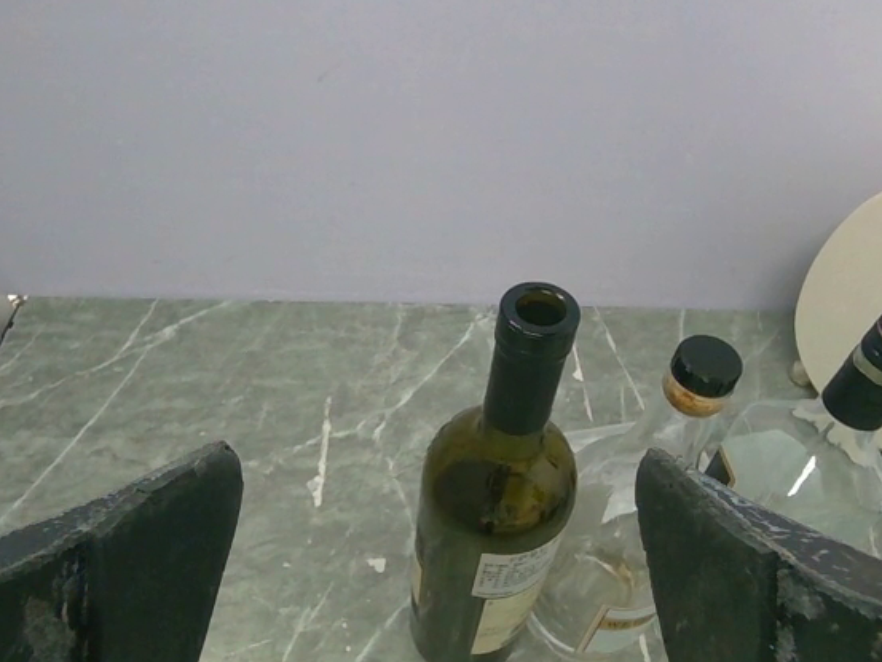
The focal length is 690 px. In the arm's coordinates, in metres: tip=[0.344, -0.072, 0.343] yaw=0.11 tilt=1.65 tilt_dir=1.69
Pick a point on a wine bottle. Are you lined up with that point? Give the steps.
Wine bottle: pixel (594, 605)
Where the gripper would land if it went straight down: below the image
Error right in the image ≈ 0.106 m
Error up in the image ≈ 0.088 m
Image right, in the arm's axes = (cos(yaw), sin(yaw)) = (cos(0.11), sin(0.11)) = (0.994, 0.110)
Image up, in the arm's axes = (-sin(yaw), cos(yaw)) = (-0.110, 0.994)
Move = error right · image right + error up · image up = 0.106 · (0.994, 0.110) + 0.088 · (-0.110, 0.994) = (0.096, 0.099) m
New position = tip + move = (0.344, -0.072) + (0.096, 0.099) = (0.440, 0.027) m
Length of the move = √(0.096² + 0.099²) = 0.138 m
Lined up (within 0.02 m)? 0.138 ≥ 0.02, so no
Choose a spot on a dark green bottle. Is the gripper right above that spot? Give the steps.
Dark green bottle: pixel (496, 492)
Where the gripper would land if it went straight down: below the image
Error right in the image ≈ 0.033 m
Error up in the image ≈ 0.081 m
Image right, in the arm's axes = (cos(yaw), sin(yaw)) = (cos(0.11), sin(0.11)) = (0.994, 0.110)
Image up, in the arm's axes = (-sin(yaw), cos(yaw)) = (-0.110, 0.994)
Move = error right · image right + error up · image up = 0.033 · (0.994, 0.110) + 0.081 · (-0.110, 0.994) = (0.024, 0.084) m
New position = tip + move = (0.344, -0.072) + (0.024, 0.084) = (0.368, 0.012) m
Length of the move = √(0.024² + 0.084²) = 0.087 m
Lined up (within 0.02 m)? 0.087 ≥ 0.02, so no
